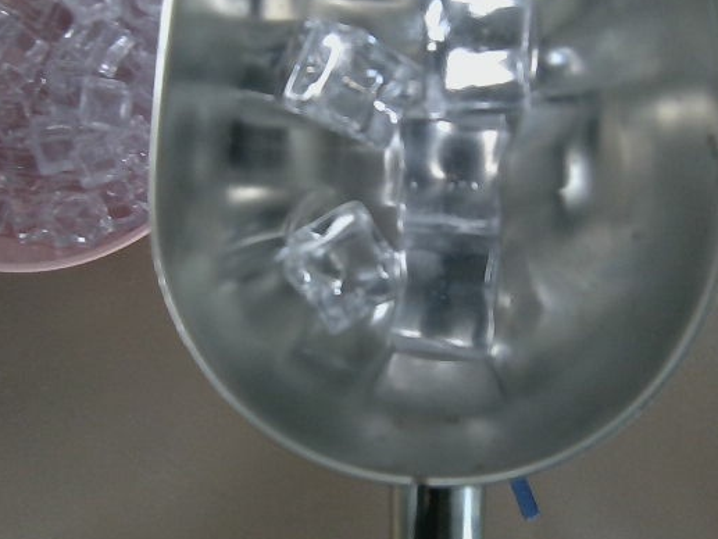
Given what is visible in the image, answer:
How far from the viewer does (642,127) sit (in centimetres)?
15.9

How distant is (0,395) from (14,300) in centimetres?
5.5

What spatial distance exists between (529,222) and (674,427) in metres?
0.26

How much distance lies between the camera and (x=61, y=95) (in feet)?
1.02

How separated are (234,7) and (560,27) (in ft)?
0.30

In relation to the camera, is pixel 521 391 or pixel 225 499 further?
pixel 225 499

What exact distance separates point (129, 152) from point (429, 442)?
0.784 ft

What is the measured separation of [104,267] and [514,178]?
0.27 m

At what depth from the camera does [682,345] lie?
0.14m

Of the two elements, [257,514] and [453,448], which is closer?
[453,448]

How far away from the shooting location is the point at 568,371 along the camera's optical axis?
15.0 cm

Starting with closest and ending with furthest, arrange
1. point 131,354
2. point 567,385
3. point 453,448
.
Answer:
point 453,448, point 567,385, point 131,354

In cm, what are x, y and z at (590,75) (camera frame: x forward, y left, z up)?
(16.6, -6.1, 5.1)

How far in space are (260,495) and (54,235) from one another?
0.602ft

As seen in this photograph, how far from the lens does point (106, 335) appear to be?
1.225ft

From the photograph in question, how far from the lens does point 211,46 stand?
0.19m

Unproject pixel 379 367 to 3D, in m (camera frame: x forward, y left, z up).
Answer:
(0.169, -0.006, -0.026)

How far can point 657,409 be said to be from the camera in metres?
0.37

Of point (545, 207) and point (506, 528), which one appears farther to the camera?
point (506, 528)

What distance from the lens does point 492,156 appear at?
17.7 cm

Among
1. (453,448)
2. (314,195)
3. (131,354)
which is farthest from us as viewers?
(131,354)

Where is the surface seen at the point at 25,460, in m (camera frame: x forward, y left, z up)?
(0.376, 0.193, -0.111)

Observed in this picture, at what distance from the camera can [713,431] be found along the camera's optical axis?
0.37m
